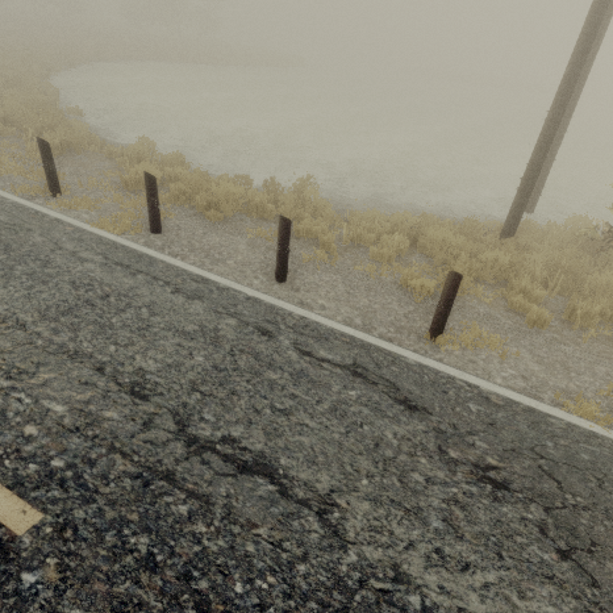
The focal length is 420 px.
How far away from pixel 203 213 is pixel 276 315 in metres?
3.94

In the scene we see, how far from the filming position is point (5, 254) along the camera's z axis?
6016 mm

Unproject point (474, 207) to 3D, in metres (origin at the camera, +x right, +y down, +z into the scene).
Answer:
(4.78, -2.78, 11.90)

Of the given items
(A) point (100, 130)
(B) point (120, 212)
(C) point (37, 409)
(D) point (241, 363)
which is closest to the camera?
(C) point (37, 409)

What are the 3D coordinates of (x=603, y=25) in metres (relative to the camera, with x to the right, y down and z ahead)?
(6.07, -5.70, 8.67)

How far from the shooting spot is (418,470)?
3.58 m

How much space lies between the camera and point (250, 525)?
301 centimetres

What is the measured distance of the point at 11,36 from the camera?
28.0 metres

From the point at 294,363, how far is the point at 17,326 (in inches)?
118

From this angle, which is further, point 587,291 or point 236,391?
point 587,291

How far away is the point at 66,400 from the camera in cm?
386

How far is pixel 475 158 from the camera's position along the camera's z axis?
60.2 ft

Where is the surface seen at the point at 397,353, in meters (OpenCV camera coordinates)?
(1.14, 0.59, 5.12)

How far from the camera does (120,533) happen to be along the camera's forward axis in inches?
114

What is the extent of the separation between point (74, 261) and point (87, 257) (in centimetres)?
20

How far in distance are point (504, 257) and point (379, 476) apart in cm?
523

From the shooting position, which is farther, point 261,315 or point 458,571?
point 261,315

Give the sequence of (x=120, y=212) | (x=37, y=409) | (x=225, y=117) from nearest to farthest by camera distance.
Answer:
(x=37, y=409), (x=120, y=212), (x=225, y=117)

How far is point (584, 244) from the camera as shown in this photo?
9199 mm

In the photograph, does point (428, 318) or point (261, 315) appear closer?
point (261, 315)
